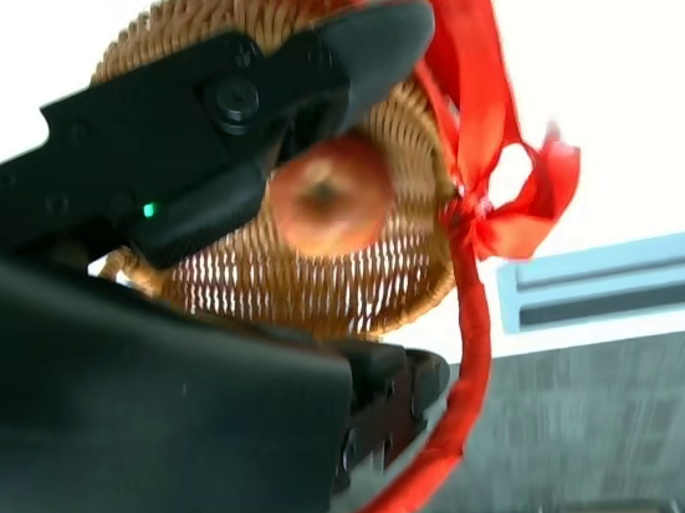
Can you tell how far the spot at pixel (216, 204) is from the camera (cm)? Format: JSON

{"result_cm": 7.8}

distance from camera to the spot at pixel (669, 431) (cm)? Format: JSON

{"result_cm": 159.0}

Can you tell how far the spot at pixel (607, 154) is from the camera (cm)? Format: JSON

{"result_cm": 27.1}

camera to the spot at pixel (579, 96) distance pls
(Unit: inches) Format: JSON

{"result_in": 9.8}

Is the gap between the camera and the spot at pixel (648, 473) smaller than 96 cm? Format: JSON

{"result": false}

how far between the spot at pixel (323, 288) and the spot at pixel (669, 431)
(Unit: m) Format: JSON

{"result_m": 1.825}

